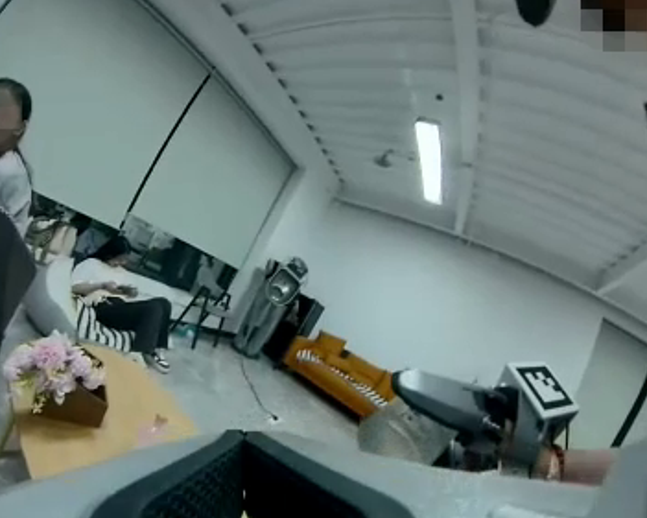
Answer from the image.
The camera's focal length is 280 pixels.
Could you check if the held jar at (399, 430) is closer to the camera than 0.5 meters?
Yes.
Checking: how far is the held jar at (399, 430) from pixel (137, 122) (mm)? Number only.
2674
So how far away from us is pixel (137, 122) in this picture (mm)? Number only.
1906
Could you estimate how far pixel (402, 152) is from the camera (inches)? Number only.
123.4
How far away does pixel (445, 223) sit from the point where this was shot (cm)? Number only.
386.1
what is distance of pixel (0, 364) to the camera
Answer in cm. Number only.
64.8
